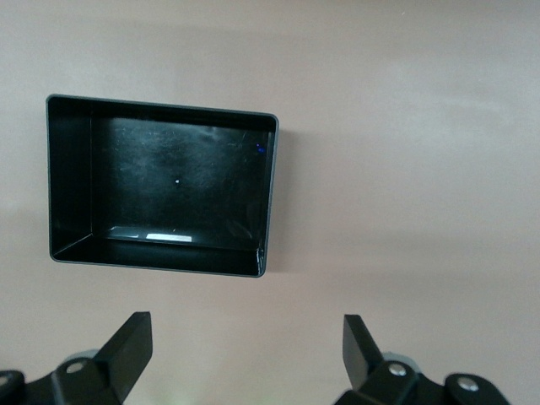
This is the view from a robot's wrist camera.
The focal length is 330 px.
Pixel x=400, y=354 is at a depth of 62 centimeters.
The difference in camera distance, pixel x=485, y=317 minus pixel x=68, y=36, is 9 centimeters.
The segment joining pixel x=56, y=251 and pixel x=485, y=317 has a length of 74 centimeters.
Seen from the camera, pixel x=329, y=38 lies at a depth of 53 centimeters.
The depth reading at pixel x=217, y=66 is 54 centimeters.
